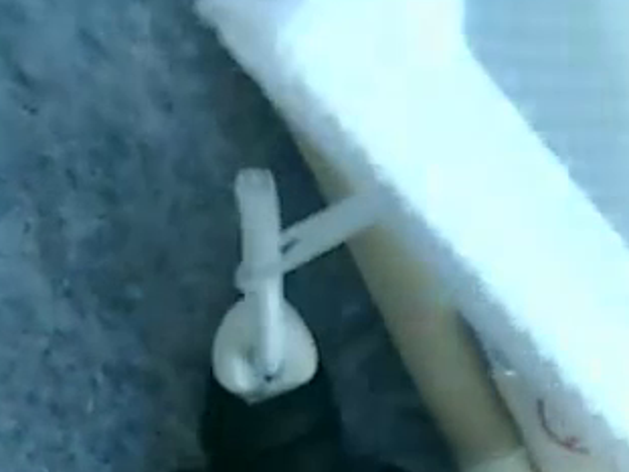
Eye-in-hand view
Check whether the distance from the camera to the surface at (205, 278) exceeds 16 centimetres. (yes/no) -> no
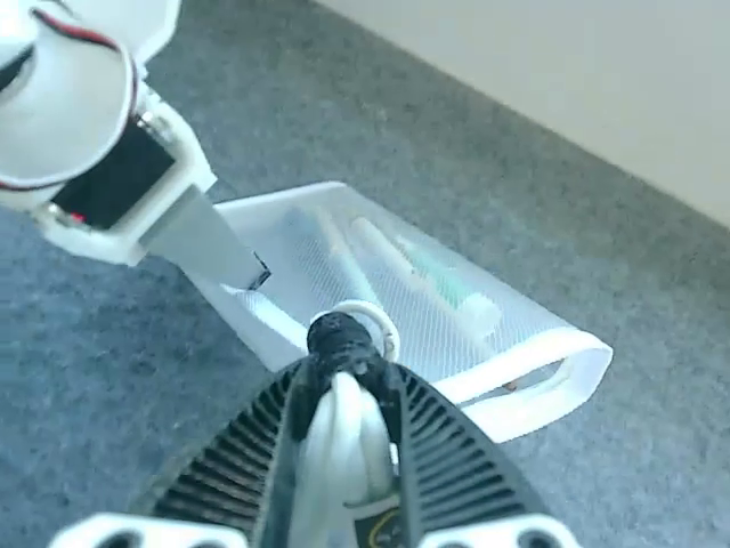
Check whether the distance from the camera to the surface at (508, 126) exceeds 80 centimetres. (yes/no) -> no
